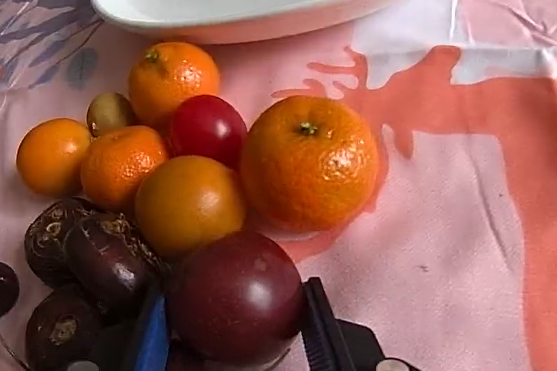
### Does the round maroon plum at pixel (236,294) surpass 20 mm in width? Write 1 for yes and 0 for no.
1

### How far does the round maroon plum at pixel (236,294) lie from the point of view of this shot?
4.2 in

